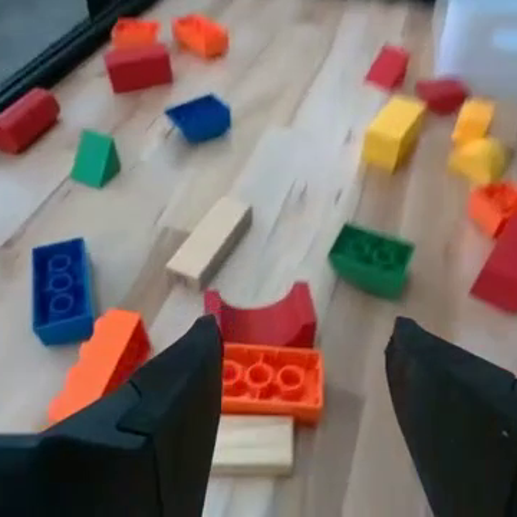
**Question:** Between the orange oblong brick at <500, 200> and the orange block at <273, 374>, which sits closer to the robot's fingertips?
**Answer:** the orange block

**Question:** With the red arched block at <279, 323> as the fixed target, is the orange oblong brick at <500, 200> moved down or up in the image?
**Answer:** down

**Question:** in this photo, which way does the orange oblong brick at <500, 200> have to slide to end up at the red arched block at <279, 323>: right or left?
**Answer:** left

